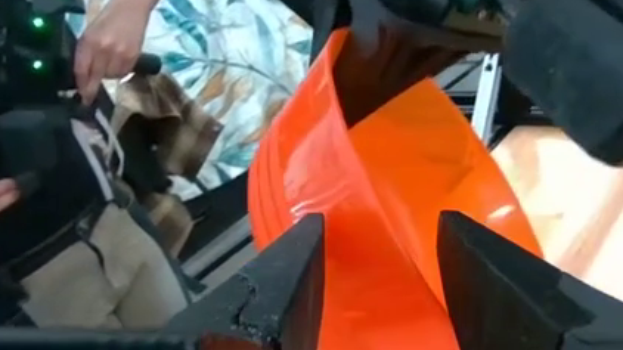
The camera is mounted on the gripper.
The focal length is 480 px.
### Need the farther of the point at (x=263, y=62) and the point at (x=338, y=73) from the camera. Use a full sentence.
Between the point at (x=263, y=62) and the point at (x=338, y=73), the one lying at greater depth is the point at (x=263, y=62).

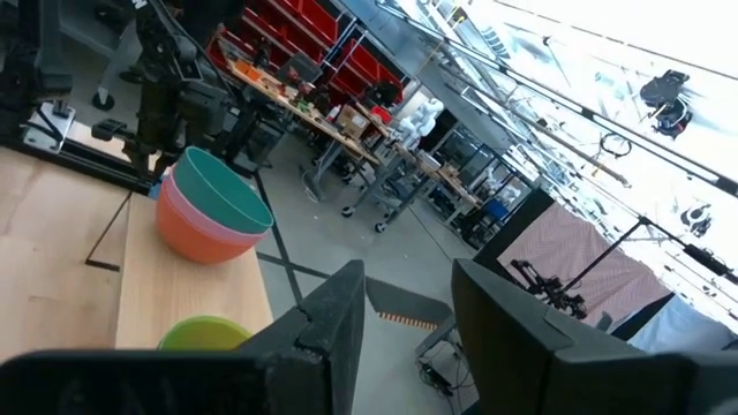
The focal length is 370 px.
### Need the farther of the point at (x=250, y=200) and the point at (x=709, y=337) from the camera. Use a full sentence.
Between the point at (x=250, y=200) and the point at (x=709, y=337), the one lying at greater depth is the point at (x=709, y=337).

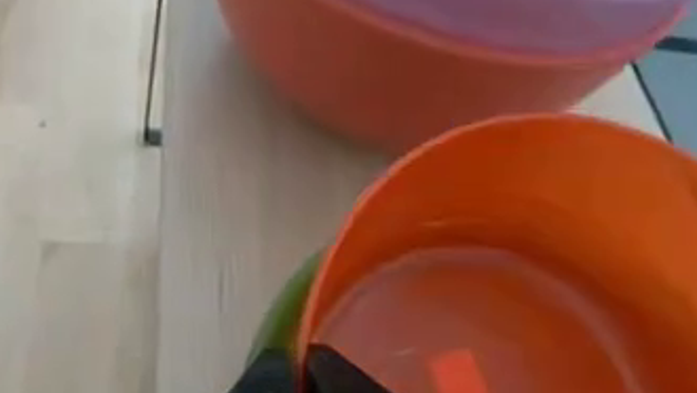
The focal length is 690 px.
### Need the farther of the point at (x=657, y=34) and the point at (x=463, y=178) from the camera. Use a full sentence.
Between the point at (x=657, y=34) and the point at (x=463, y=178), the one lying at greater depth is the point at (x=657, y=34).

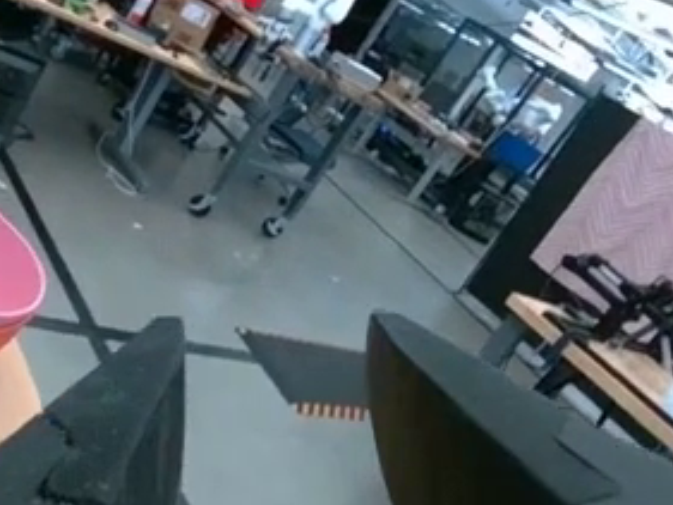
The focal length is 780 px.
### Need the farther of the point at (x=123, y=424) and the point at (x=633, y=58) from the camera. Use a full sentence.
Between the point at (x=123, y=424) and the point at (x=633, y=58), the one lying at greater depth is the point at (x=633, y=58).

